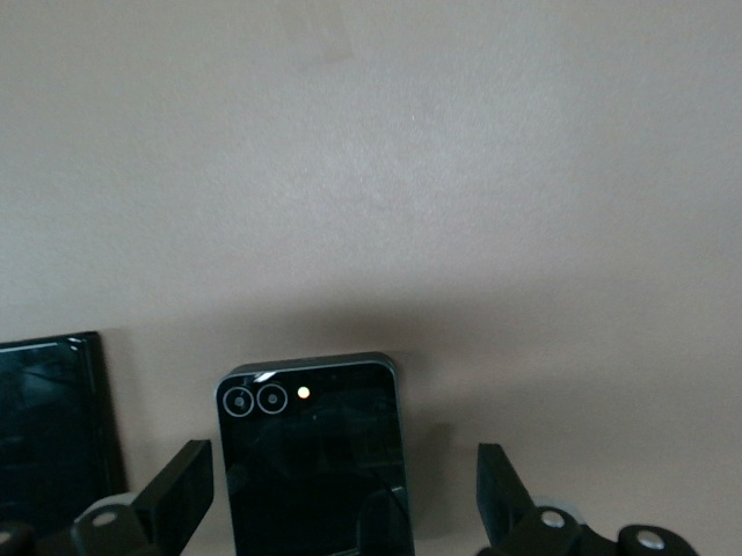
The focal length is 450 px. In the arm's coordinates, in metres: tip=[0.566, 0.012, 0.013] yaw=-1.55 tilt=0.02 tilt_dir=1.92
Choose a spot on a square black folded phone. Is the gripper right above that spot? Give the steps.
Square black folded phone: at (315, 455)
Spot straight below the gripper: (347, 445)
Gap right in the image ≈ -0.012 m
Gap up in the image ≈ -0.004 m
Image right, in the arm's axes = (cos(yaw), sin(yaw)) = (cos(-1.55), sin(-1.55)) = (0.021, -1.000)
Image up, in the arm's axes = (-sin(yaw), cos(yaw)) = (1.000, 0.021)
Move = gap right × image right + gap up × image up = -0.012 × (0.021, -1.000) + (-0.004) × (1.000, 0.021) = (-0.004, 0.012) m
New position = tip + move = (0.566, 0.012) + (-0.004, 0.012) = (0.562, 0.024) m
Distance to move = √((-0.004)² + 0.012²) = 0.013 m
Lined up (within 0.02 m)? 0.013 < 0.02, so yes
